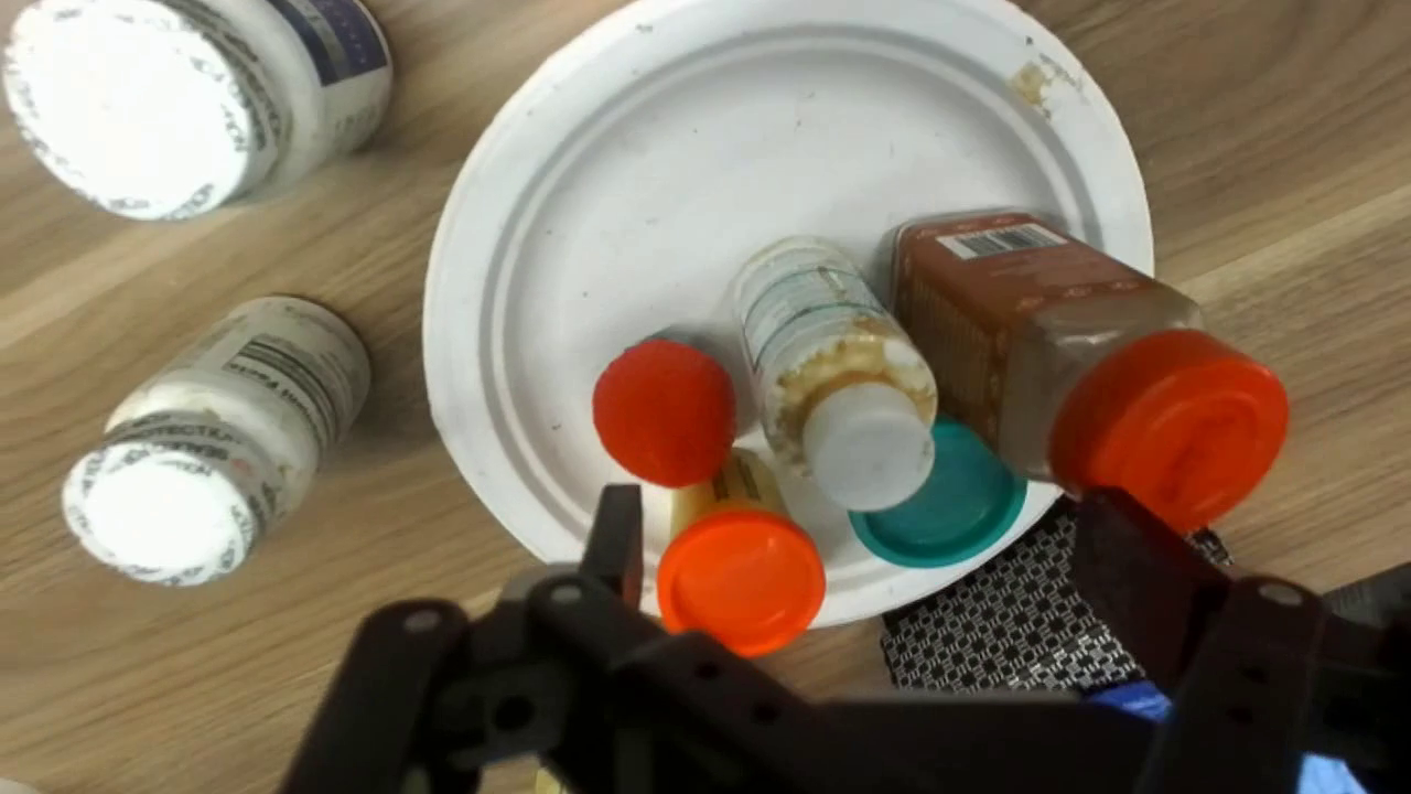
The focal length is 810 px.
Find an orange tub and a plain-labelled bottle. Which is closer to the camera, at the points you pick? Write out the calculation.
Orange tub: pixel (740, 578), depth ≈ 23.9 cm
Plain-labelled bottle: pixel (227, 437), depth ≈ 18.5 cm
Compare the depths: 18.5 < 23.9
Answer: plain-labelled bottle
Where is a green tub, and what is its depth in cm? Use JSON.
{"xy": [948, 506], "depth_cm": 23.1}
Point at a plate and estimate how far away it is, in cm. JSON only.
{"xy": [663, 164], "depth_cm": 23.0}
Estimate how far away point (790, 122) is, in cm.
22.6
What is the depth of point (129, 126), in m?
0.141
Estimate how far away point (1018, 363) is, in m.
0.172
